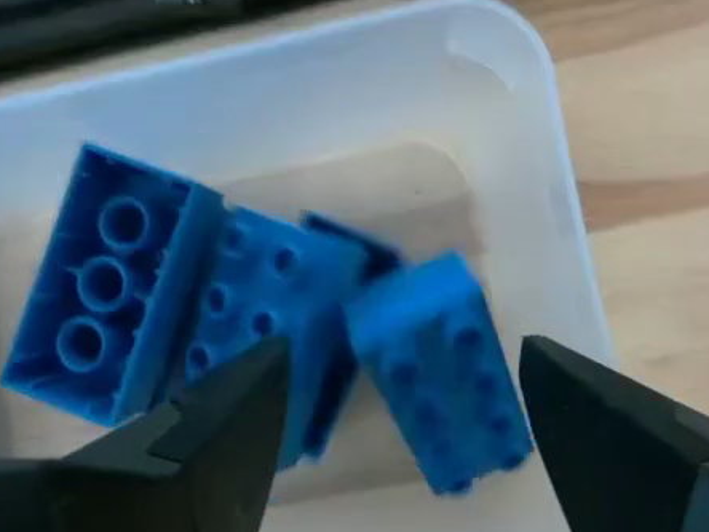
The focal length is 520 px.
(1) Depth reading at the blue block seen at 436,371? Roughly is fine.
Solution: ~12 cm
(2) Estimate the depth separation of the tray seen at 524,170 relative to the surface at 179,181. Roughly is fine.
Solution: ~4 cm
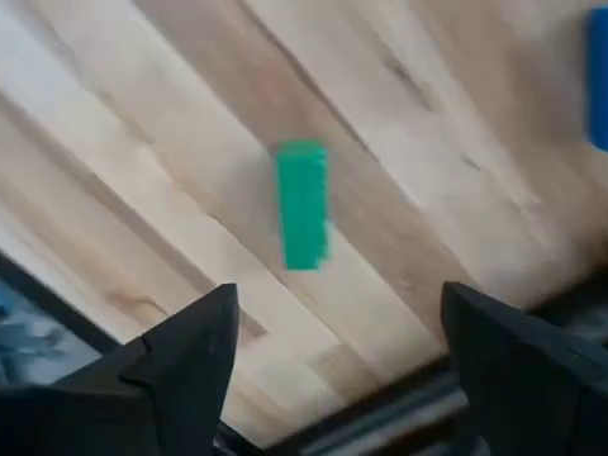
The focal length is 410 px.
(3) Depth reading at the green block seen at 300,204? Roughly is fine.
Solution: ~21 cm
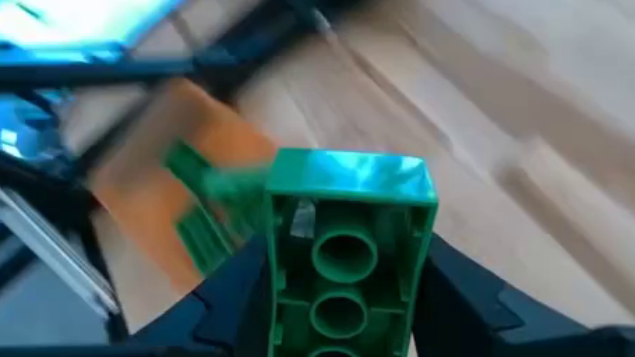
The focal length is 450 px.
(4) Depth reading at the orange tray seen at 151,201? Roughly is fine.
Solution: ~40 cm
